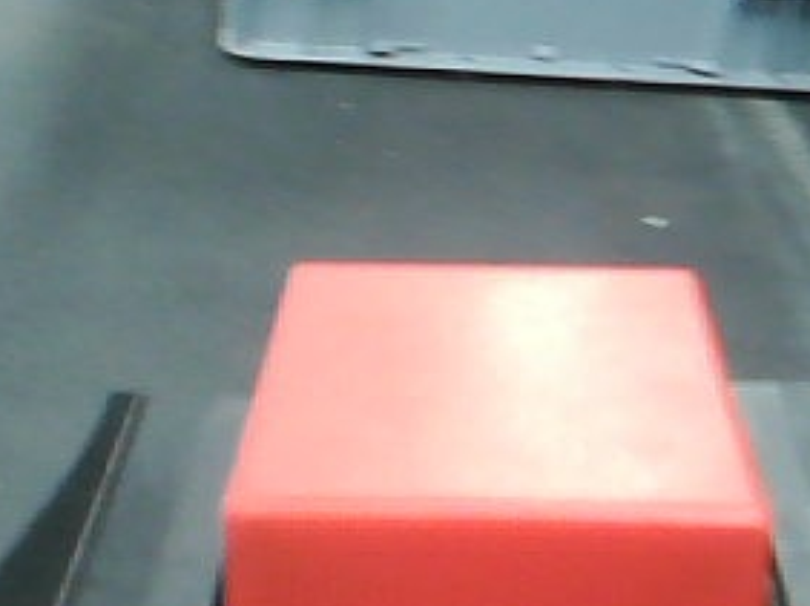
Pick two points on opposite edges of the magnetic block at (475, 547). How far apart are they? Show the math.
Physical size: about 3.4 cm
Endpoints: (225, 547), (771, 547)
Apparent size = 771 - 225 = 546 px
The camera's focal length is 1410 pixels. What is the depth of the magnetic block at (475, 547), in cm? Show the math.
Depth = focal length * physical size / apparent size = 1410 * 3.4 / 546 = 8.8 cm
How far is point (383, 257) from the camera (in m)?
0.670
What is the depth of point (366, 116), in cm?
82.0
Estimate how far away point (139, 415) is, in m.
0.105
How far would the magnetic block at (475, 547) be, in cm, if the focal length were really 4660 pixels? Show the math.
Depth = focal length * physical size / apparent size = 4660 * 3.4 / 546 = 29.0 cm
